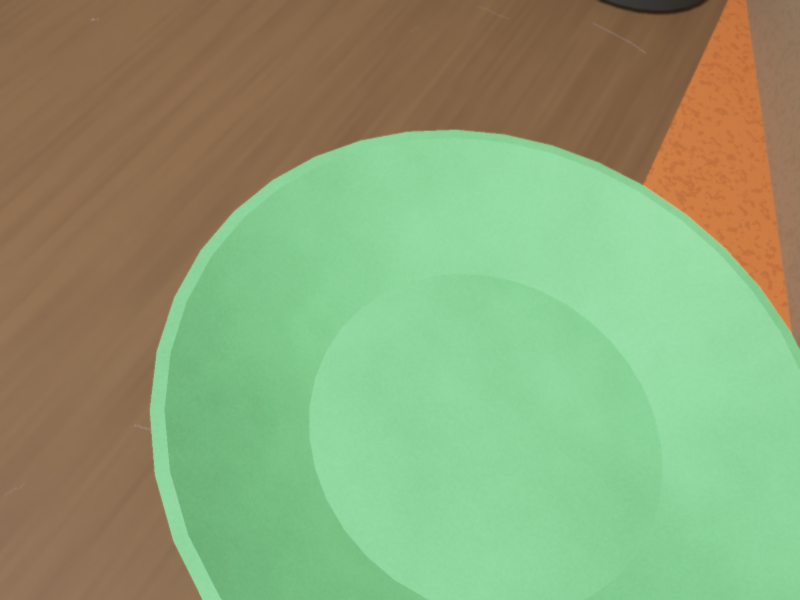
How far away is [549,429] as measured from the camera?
0.710 feet

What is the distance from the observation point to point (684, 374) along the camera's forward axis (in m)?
0.227

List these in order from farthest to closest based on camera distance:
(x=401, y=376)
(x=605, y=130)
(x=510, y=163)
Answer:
(x=605, y=130) → (x=510, y=163) → (x=401, y=376)

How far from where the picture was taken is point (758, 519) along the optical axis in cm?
20.1

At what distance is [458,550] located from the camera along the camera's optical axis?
195mm

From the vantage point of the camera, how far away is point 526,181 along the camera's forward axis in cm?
24.0

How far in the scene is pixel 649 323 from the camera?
0.767 ft

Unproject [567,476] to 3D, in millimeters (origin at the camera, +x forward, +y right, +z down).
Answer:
(210, 42, 45)

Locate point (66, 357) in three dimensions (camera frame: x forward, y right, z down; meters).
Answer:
(0.208, -0.083, 0.014)

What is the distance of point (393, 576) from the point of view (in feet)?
0.621

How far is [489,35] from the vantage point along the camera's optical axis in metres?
0.301

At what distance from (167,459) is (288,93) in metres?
0.138

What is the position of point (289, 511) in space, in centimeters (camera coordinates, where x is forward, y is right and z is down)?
(18.8, -2.5, 4.8)

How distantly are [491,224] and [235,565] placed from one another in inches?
4.71

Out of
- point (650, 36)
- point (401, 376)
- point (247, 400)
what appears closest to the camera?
point (247, 400)

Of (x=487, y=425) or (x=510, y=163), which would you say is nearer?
(x=487, y=425)

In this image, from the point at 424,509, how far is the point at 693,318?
3.68 inches

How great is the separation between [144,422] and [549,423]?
0.102m

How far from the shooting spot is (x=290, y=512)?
18.8 cm

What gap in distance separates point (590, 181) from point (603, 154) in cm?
4.5

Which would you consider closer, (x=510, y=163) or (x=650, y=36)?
(x=510, y=163)

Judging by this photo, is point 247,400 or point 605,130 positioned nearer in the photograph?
point 247,400

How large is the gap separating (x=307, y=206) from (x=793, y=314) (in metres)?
0.152
